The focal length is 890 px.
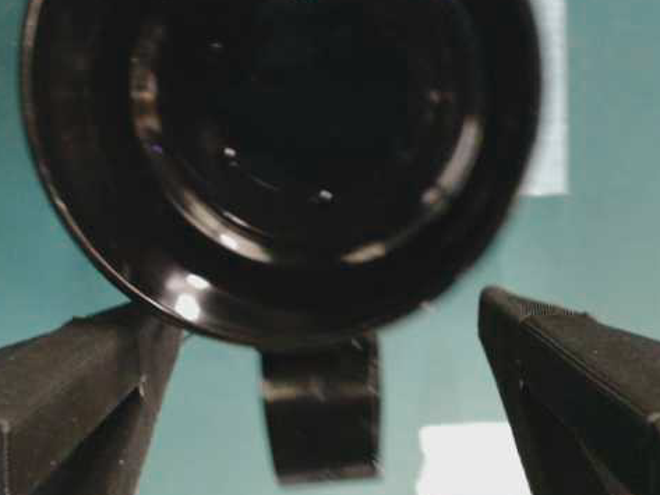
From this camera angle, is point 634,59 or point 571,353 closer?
point 571,353

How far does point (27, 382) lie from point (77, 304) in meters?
0.10

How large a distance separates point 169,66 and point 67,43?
0.03 meters

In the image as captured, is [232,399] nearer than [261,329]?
No

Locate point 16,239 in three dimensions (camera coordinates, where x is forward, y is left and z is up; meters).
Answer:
(0.192, 0.067, 0.002)

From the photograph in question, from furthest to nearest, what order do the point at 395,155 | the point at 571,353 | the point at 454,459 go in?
the point at 454,459 → the point at 395,155 → the point at 571,353

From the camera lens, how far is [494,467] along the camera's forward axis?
0.628ft

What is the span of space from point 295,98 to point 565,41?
0.06 meters

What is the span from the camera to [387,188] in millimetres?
169

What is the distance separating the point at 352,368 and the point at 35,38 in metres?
0.06

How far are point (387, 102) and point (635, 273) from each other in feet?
0.21

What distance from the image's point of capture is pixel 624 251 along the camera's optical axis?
0.597ft

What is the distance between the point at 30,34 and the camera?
4.75 inches

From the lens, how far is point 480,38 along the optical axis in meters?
0.14

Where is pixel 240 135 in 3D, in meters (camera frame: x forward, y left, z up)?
(0.173, 0.017, 0.022)

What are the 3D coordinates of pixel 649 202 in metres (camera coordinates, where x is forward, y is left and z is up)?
(0.180, -0.065, 0.009)

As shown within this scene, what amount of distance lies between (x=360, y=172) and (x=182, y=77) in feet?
0.12

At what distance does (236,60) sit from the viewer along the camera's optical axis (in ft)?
0.56

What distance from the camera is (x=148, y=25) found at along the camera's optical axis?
6.12 inches

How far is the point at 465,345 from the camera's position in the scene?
18.7 centimetres

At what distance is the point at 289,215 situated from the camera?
0.562ft

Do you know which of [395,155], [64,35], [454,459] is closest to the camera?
[64,35]
